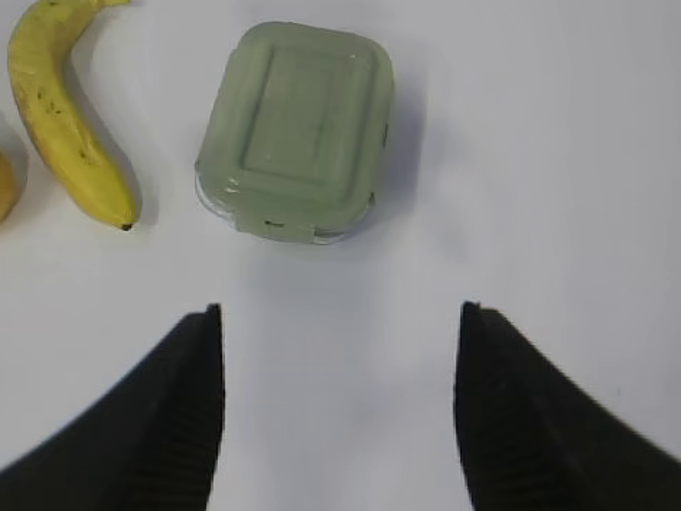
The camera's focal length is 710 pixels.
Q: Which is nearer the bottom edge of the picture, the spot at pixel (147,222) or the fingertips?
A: the fingertips
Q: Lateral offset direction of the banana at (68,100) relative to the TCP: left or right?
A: left
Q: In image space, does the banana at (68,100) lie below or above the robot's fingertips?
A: above
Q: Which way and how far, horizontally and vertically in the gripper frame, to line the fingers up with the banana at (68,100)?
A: left 163 millimetres and down 50 millimetres
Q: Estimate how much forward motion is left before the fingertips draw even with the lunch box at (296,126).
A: about 299 millimetres
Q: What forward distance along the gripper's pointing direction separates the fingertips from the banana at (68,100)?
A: about 336 millimetres
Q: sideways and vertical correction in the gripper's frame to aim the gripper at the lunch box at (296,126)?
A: left 20 millimetres and down 56 millimetres
